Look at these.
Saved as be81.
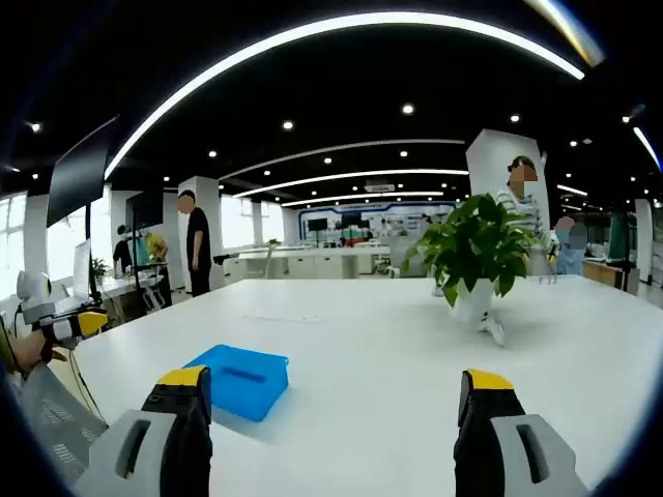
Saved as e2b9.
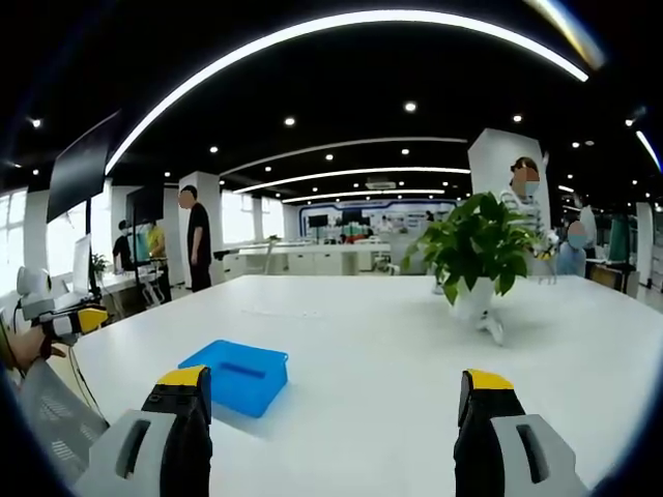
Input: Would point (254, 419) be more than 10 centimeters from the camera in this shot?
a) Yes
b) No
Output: a) Yes
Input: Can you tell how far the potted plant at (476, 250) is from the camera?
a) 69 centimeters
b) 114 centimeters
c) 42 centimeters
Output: c) 42 centimeters
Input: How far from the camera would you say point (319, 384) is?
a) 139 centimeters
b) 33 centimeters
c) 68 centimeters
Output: b) 33 centimeters
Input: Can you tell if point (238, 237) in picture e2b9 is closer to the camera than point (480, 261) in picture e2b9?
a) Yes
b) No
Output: b) No
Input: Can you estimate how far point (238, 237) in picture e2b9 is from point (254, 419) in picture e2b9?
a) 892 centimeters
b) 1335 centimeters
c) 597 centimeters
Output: c) 597 centimeters
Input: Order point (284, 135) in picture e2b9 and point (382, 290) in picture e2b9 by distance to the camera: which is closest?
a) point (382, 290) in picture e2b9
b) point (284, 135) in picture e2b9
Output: a) point (382, 290) in picture e2b9
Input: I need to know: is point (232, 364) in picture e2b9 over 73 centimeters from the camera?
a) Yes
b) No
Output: b) No
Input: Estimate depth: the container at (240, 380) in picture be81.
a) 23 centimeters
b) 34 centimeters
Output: b) 34 centimeters
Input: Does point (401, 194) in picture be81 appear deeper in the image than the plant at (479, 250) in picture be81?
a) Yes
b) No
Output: a) Yes
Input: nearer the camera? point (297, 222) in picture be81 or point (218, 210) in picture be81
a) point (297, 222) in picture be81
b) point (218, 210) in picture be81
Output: b) point (218, 210) in picture be81
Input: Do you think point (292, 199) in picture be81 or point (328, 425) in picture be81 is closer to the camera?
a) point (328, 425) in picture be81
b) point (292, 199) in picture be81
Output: a) point (328, 425) in picture be81
